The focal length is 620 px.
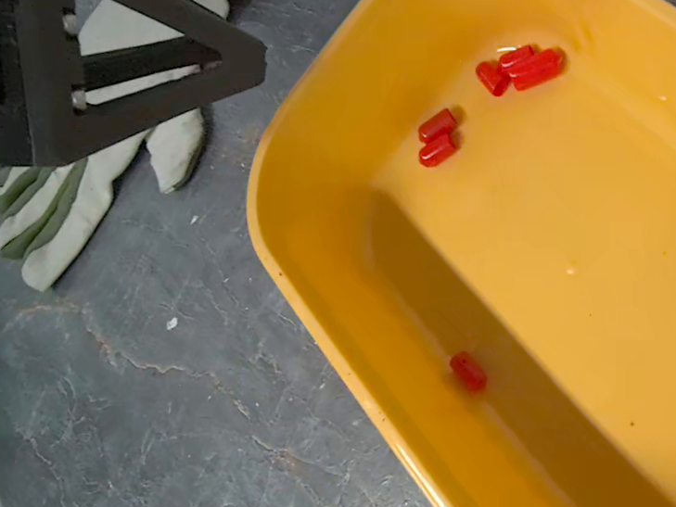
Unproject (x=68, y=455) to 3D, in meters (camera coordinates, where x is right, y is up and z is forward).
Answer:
(-0.149, -0.113, 0.427)

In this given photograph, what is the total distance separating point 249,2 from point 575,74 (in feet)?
0.807

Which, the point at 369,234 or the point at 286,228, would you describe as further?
the point at 369,234

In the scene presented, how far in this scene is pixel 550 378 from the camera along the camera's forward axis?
0.798 feet

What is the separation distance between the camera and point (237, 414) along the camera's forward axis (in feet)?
1.159

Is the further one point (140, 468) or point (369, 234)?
point (140, 468)

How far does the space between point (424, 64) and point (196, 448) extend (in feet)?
0.724

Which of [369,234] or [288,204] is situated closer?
[288,204]

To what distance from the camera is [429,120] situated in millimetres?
317

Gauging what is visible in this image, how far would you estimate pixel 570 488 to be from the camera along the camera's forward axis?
0.733 feet

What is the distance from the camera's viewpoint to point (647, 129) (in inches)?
9.78

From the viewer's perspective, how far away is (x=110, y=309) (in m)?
0.446

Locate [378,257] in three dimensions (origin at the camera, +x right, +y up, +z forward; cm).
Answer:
(2.2, -0.2, 31.8)

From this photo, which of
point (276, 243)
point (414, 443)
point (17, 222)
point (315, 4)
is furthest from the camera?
point (17, 222)

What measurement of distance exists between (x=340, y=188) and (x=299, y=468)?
12.9 cm

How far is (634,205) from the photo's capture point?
24.2 centimetres

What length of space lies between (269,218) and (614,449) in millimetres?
170

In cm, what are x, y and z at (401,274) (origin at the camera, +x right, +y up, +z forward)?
(3.2, -1.0, 30.7)

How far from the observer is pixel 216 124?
17.26 inches

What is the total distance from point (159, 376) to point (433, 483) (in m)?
0.240

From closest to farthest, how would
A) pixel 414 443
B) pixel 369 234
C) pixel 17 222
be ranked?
pixel 414 443, pixel 369 234, pixel 17 222

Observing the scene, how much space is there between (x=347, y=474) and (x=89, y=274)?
24.3 cm

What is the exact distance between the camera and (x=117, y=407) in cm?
41.3
